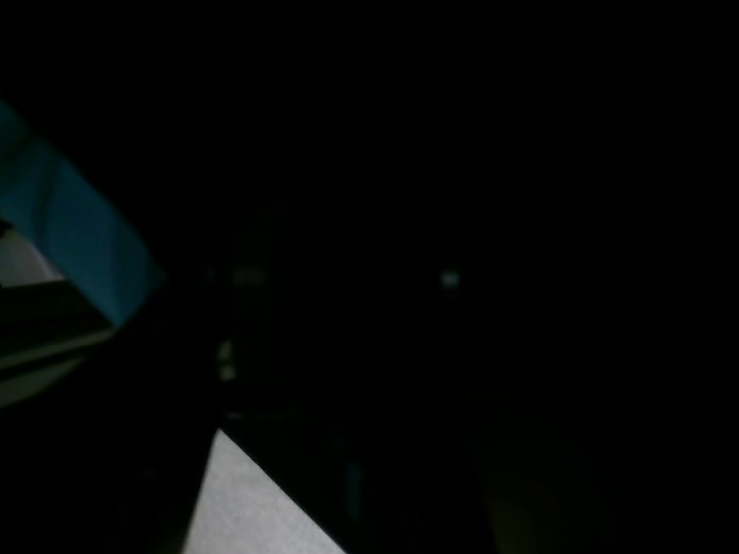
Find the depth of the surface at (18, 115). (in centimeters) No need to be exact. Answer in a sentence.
The surface at (18, 115) appears at a camera distance of 17 cm.
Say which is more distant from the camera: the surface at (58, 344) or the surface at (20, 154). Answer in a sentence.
In this photo, of the surface at (58, 344) and the surface at (20, 154), the more distant one is the surface at (58, 344).
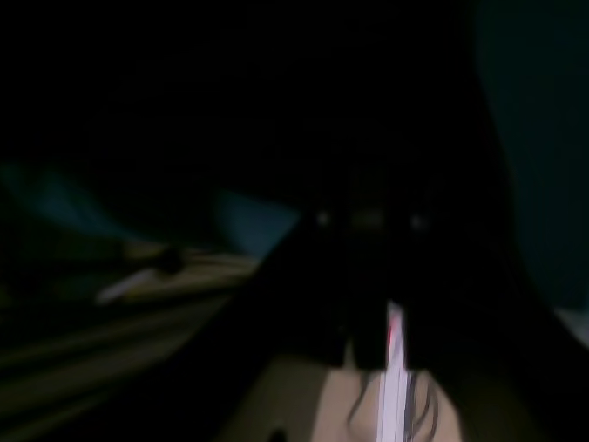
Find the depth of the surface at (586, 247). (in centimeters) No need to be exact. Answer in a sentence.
The surface at (586, 247) appears at a camera distance of 15 cm.
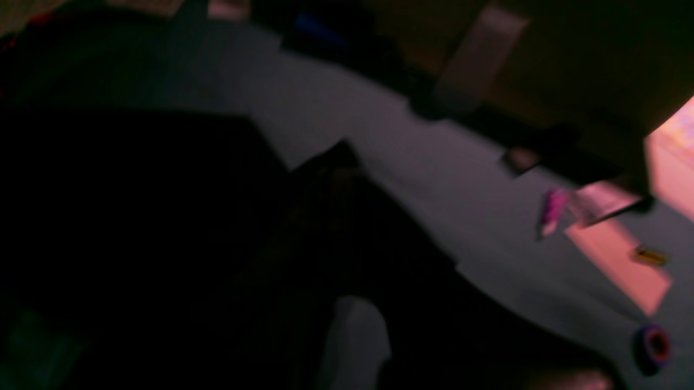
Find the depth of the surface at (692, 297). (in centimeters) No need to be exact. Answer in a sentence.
The surface at (692, 297) appears at a camera distance of 38 cm.
